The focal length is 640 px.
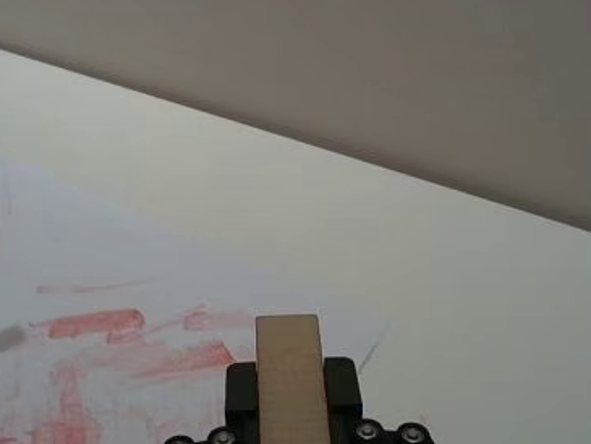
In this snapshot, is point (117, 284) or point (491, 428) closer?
point (491, 428)

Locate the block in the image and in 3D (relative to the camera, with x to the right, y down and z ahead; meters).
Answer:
[290,412], at (-0.001, 0.046, 0.153)

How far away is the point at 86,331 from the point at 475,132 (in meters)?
0.239

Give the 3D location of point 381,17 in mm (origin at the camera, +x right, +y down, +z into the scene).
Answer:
(49, -117, 364)

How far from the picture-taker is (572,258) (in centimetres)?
33.3

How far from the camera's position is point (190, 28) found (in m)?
0.421

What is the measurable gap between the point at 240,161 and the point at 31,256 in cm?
13.7

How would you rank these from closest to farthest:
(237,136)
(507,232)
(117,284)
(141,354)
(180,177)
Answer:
(141,354)
(117,284)
(507,232)
(180,177)
(237,136)

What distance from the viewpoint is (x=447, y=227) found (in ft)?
1.144

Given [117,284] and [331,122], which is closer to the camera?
[117,284]

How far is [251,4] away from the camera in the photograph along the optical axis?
1.291ft

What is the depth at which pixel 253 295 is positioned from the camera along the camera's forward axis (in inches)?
11.88

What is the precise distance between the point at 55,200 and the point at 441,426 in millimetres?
235

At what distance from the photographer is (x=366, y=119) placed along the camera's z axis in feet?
1.298

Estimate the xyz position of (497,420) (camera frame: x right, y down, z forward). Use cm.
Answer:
(8.1, 7.9, 25.7)

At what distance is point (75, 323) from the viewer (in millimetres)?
282

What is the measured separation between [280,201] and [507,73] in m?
0.143

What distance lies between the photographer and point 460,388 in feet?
0.877
